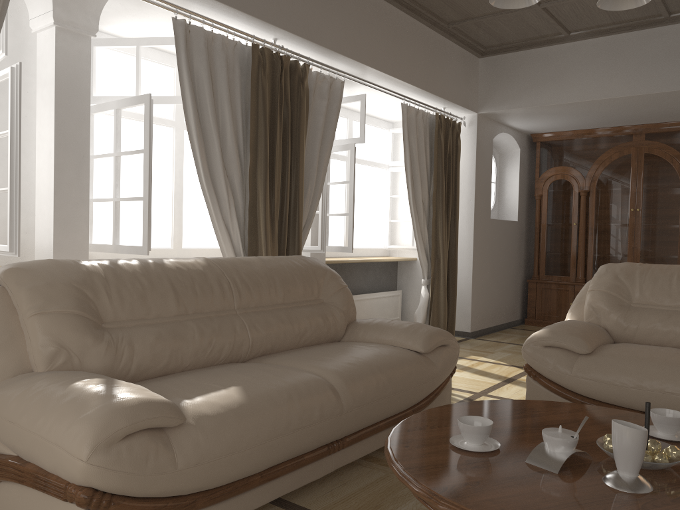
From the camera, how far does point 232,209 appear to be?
3633 millimetres

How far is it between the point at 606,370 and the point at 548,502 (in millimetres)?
1691

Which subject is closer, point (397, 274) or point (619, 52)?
point (619, 52)

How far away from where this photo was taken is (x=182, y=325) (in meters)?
2.38

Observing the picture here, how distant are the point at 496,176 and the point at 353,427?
5.23 m

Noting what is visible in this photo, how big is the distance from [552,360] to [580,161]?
4.40 meters

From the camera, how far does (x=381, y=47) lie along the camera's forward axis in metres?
4.57

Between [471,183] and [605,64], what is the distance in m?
1.61

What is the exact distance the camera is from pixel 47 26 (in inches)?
123

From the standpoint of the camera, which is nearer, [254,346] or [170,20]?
[254,346]

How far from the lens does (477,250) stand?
20.0 ft

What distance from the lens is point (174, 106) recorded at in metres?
4.28

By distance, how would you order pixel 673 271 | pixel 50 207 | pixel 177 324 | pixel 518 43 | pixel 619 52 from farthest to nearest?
pixel 518 43 > pixel 619 52 > pixel 673 271 > pixel 50 207 > pixel 177 324

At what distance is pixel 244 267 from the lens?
2845 millimetres

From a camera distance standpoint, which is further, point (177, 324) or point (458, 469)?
point (177, 324)

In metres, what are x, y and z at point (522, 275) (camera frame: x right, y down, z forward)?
(2.22, 0.25, 7.18)

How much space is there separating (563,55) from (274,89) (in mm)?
3105

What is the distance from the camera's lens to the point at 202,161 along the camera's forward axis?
344 cm

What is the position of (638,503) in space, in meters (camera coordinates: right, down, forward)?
(0.71, 0.59, 1.41)

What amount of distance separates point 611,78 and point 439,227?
1991 millimetres

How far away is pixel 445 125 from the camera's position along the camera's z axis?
568cm

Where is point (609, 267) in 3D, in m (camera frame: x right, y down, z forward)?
(1.65, 0.08, 3.60)

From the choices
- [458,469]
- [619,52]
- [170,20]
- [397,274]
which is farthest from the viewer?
[397,274]
